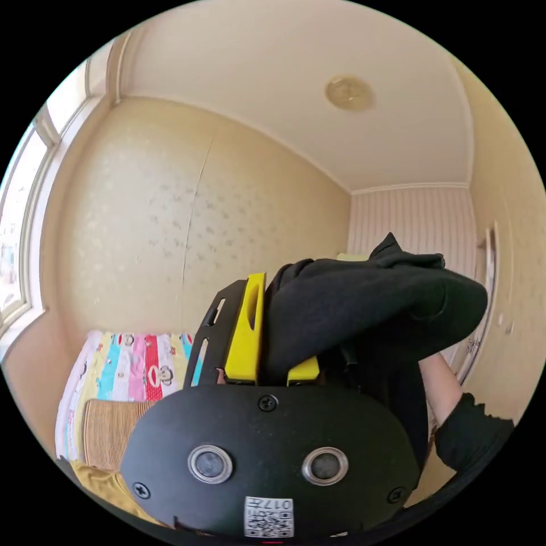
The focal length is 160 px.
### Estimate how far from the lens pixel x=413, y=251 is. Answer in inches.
approximately 64.5 inches

